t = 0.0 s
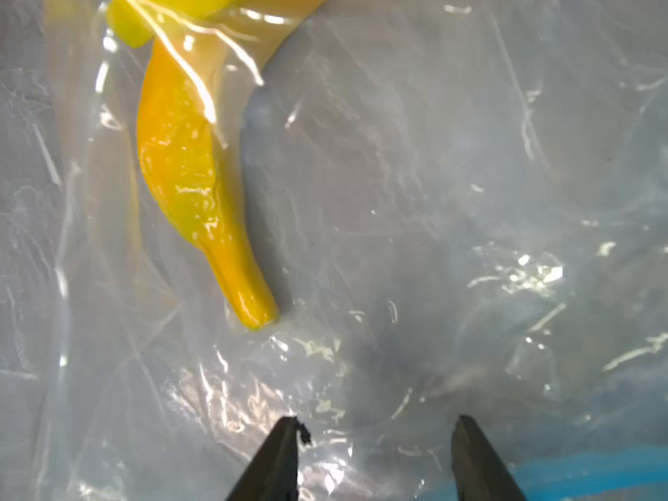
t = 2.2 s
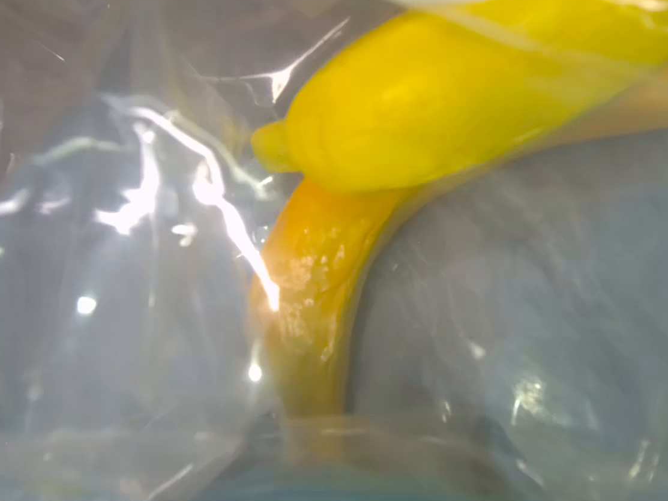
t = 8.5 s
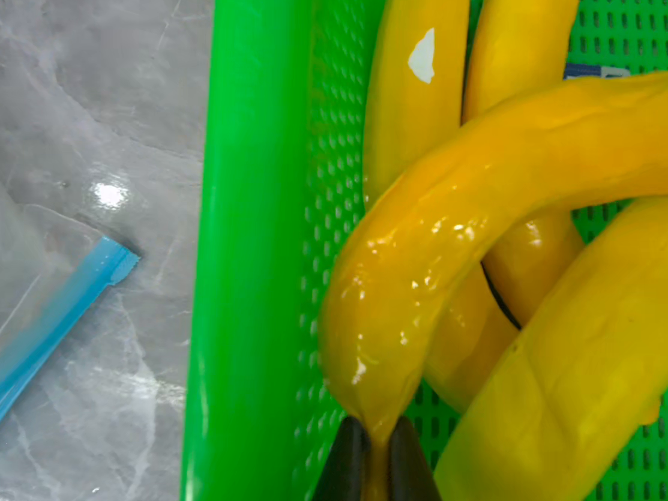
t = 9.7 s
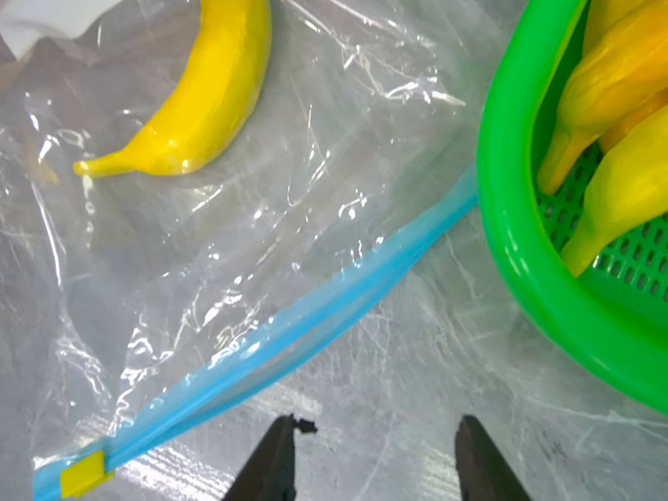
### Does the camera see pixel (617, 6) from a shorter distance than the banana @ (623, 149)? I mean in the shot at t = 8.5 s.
No

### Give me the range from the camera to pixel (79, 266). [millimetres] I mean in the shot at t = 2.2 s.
145

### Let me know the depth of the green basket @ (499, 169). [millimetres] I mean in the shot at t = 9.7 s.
111

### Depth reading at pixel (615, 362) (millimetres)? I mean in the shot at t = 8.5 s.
101

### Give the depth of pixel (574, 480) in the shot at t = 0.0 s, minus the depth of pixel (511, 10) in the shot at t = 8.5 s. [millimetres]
-27

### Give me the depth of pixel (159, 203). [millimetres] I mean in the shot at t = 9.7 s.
224

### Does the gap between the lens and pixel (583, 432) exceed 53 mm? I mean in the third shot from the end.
Yes

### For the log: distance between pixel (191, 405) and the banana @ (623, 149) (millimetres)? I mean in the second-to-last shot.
111

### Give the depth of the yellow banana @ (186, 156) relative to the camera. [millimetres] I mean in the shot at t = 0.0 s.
128

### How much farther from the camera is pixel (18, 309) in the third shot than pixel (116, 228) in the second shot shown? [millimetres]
30

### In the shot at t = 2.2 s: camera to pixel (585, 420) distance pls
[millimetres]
104

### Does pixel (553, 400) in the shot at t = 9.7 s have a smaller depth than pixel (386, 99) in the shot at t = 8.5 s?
No

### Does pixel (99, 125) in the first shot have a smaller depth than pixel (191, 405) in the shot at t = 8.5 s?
No

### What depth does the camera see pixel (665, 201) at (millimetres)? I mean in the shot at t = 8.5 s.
107

